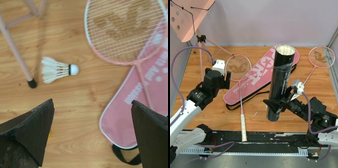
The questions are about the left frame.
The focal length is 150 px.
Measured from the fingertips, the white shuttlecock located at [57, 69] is 23 centimetres away.
